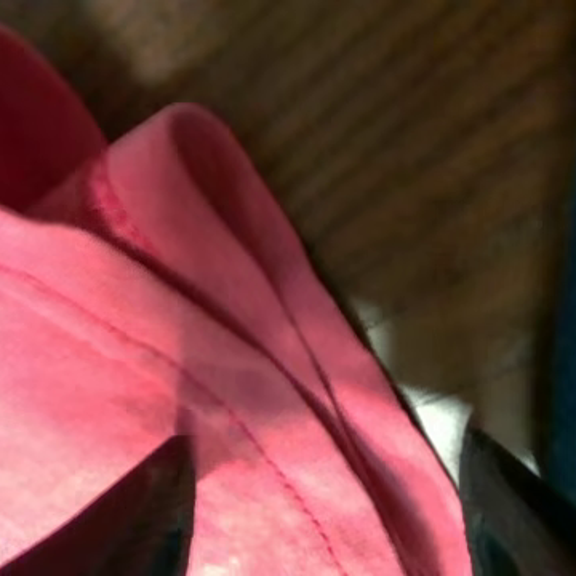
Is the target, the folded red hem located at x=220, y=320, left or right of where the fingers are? Left
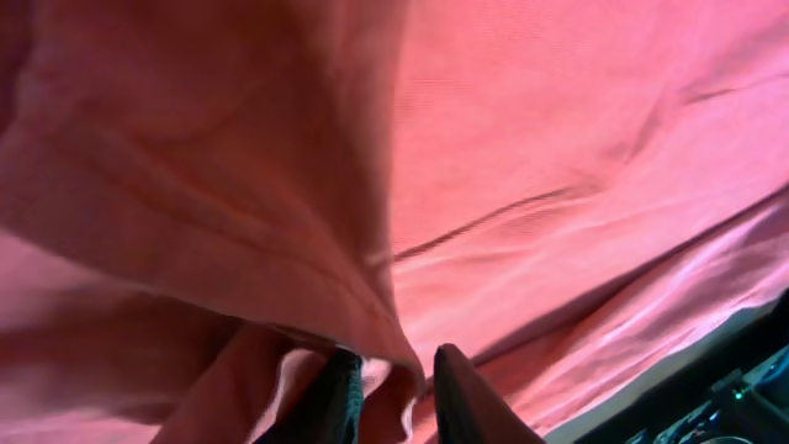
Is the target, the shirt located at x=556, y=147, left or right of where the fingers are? Right
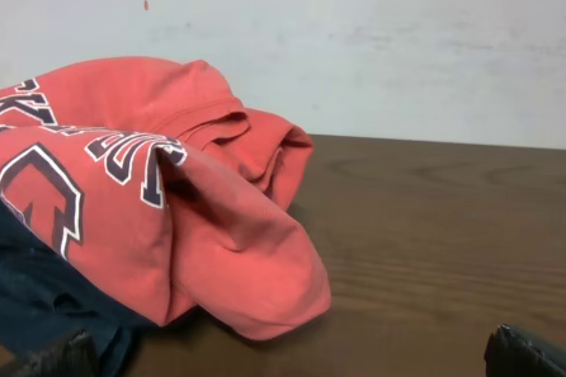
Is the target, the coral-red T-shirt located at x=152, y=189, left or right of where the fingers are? Left
